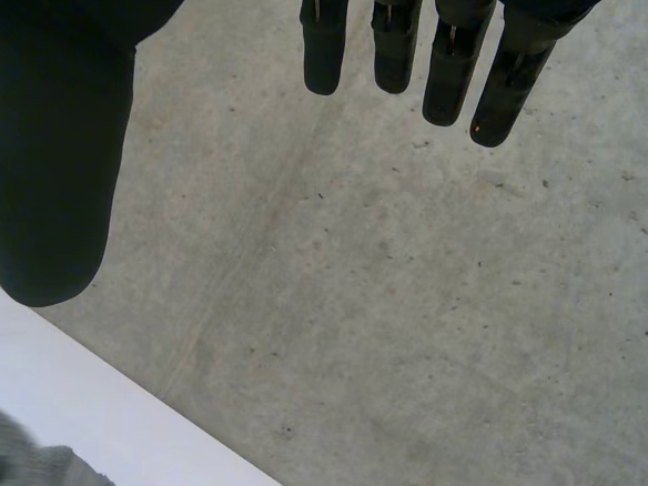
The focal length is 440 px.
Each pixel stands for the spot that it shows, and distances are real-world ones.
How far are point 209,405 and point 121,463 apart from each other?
17.6 centimetres

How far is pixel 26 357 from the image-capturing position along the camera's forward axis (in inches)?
25.32

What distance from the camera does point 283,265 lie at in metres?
0.707

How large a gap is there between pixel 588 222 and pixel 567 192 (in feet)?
0.170

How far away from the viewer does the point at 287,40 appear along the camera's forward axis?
73.8 centimetres

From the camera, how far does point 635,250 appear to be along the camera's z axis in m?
0.629

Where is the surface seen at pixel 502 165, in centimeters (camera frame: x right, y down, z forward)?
(26.8, -11.6, 66.6)

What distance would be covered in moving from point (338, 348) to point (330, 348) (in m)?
0.014

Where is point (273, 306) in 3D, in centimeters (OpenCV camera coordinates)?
(-8.2, 10.3, 70.4)

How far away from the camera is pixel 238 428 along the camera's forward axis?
27.41 inches

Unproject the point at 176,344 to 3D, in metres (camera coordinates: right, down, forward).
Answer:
(-0.247, 0.171, 0.725)

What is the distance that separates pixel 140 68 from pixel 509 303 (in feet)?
2.439

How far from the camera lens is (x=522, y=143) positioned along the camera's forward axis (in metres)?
0.664

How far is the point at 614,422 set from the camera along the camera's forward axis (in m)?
0.615

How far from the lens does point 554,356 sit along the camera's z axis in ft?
2.081

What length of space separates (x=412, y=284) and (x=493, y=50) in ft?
1.260

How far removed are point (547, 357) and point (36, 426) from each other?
0.694 metres

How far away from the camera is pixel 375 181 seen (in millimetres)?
694
